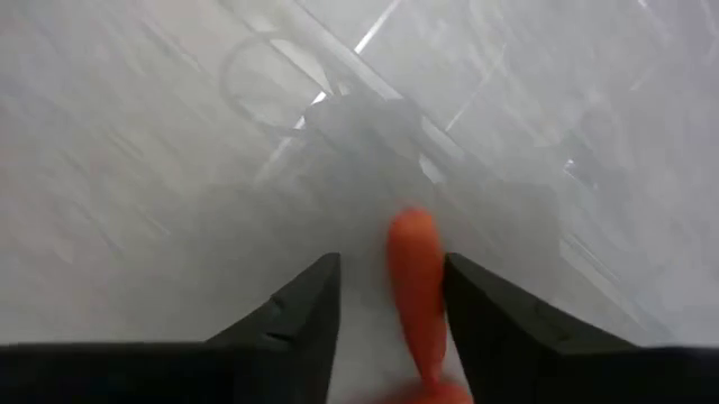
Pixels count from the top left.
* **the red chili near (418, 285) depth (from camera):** 10 cm
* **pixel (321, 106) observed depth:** 10 cm
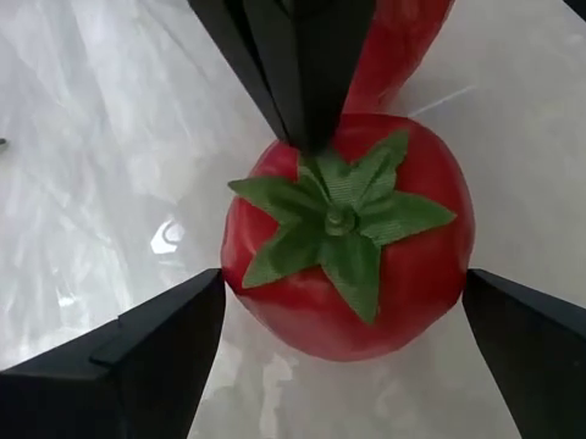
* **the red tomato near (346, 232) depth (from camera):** 9 cm
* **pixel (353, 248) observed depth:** 8 cm
